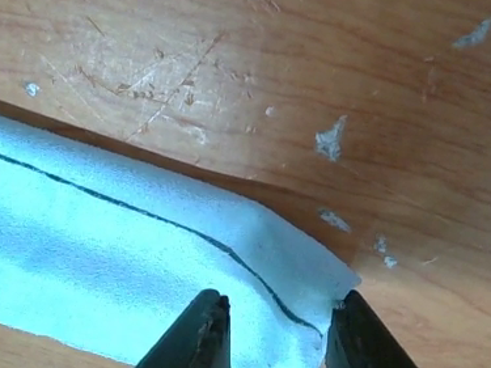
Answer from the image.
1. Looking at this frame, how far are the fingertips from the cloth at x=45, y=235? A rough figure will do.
2 in
